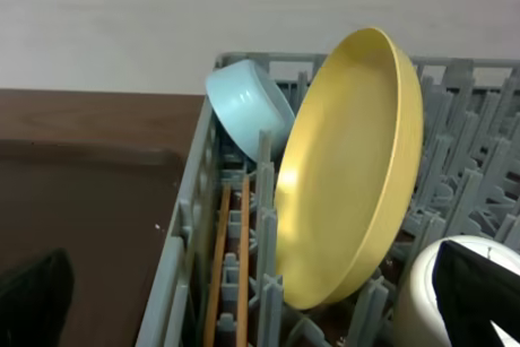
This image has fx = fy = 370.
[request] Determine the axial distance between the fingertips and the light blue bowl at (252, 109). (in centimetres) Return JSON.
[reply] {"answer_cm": 25.8}
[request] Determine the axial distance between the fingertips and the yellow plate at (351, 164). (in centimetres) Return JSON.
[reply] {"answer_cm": 16.8}
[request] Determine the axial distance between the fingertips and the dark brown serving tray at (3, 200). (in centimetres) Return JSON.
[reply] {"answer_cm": 24.0}
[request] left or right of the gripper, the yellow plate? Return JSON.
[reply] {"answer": "right"}
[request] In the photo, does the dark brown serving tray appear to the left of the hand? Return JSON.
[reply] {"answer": true}
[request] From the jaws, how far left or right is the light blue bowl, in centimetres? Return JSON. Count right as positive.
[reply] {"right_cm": 0.5}
